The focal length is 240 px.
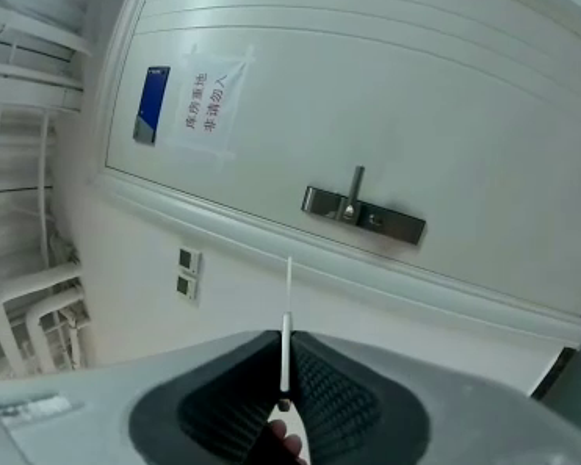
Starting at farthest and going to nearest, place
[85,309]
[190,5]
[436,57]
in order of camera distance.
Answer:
[85,309], [190,5], [436,57]

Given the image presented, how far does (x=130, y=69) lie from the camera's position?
0.693 metres

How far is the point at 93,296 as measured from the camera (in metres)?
1.041

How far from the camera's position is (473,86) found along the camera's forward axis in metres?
0.456

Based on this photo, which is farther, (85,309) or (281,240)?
(85,309)

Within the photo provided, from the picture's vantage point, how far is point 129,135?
2.482 ft

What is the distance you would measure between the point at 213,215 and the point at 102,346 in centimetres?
125.0

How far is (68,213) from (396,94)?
1546 millimetres

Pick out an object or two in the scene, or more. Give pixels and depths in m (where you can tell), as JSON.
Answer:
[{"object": "key", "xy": [287, 337]}, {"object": "lock plate", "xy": [364, 216], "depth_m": 0.607}]

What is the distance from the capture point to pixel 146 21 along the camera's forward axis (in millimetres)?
626

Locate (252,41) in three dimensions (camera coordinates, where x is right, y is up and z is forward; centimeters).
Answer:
(-10.9, 56.3, 56.6)

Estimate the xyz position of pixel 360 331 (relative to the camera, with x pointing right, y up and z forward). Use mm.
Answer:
(214, -302, 688)

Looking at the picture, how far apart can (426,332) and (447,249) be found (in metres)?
0.259

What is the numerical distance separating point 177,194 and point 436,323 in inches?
35.78

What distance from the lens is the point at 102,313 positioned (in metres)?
1.050

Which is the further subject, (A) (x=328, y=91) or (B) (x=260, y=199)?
(B) (x=260, y=199)

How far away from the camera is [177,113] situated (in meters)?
0.683

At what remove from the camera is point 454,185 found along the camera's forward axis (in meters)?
0.535
